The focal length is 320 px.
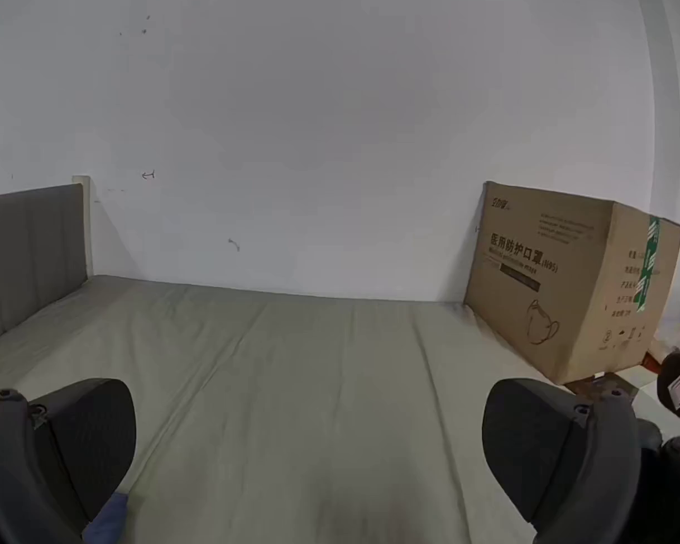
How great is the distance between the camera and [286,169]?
1.01m

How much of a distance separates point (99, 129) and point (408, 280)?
4.293ft

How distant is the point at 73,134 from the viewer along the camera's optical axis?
0.82 metres

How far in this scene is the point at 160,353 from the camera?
25.59 inches

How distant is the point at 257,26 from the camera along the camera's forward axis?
0.83 m

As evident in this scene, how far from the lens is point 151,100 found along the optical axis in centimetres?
85.1

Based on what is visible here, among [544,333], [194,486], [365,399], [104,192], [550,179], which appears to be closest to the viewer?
[194,486]

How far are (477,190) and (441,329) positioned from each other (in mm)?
553

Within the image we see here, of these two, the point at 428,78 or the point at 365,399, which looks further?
the point at 428,78

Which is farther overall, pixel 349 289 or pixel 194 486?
pixel 349 289

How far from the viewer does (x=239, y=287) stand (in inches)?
44.16

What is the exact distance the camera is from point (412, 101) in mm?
997

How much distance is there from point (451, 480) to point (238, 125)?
1.10 meters

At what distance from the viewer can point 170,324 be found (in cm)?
78.4

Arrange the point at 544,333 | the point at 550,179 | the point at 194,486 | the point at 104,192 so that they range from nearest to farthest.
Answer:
the point at 194,486 < the point at 544,333 < the point at 104,192 < the point at 550,179

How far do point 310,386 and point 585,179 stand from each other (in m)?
1.52

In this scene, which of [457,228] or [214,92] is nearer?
[214,92]

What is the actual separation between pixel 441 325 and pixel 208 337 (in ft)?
2.40

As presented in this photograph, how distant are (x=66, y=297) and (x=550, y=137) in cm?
195.2

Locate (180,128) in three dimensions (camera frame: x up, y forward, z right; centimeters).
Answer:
(47.9, 90.5, -53.9)

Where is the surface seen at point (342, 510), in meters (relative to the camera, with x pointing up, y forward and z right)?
(-0.345, 0.380, 0.012)

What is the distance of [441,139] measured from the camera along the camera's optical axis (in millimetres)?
1058

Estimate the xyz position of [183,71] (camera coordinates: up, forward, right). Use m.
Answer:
(0.676, 0.839, -0.523)
